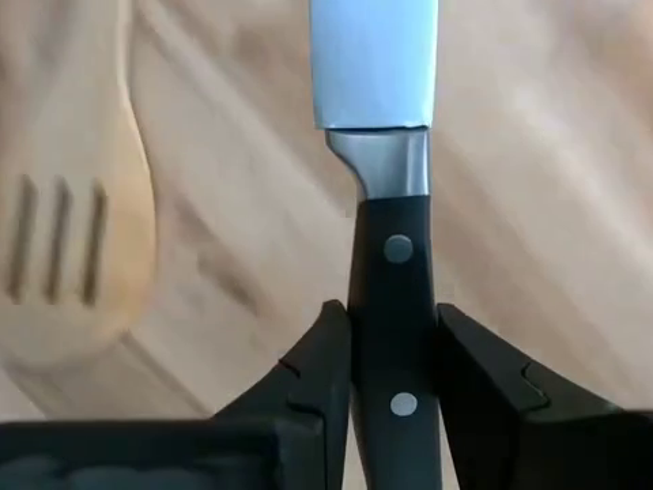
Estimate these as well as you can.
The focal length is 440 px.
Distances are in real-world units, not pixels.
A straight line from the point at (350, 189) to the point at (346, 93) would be 9 cm long.
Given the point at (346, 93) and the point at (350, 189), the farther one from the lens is the point at (350, 189).
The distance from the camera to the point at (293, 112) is 19 cm.
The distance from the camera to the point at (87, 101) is 18 cm.
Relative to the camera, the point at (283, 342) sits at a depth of 18 cm.
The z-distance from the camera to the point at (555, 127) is 20 cm.
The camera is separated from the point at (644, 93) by 20 cm.
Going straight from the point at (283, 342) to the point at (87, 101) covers 12 cm.
